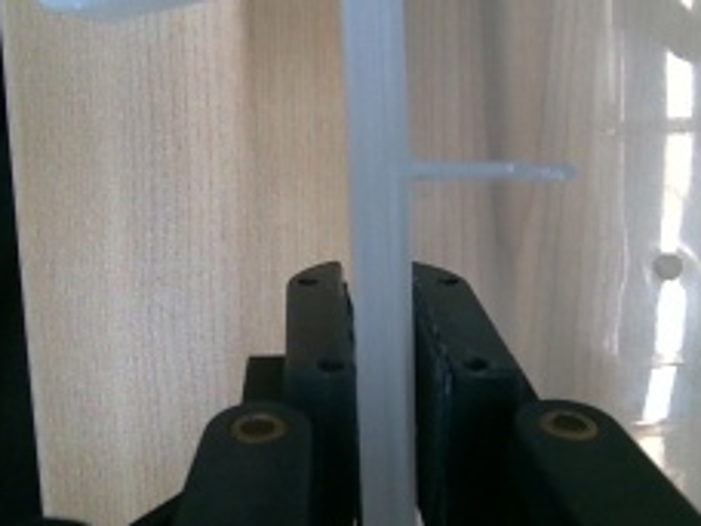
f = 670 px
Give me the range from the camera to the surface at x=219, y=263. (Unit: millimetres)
163
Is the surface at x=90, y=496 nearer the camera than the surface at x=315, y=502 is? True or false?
False.
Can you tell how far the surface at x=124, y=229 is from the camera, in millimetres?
161
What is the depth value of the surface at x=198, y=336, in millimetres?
165
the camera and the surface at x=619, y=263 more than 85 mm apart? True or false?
True.
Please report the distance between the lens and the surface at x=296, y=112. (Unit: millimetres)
159
